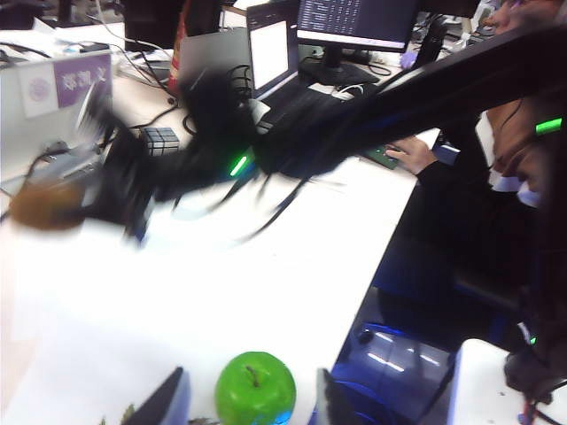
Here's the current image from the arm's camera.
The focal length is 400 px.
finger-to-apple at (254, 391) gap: 31.0 centimeters
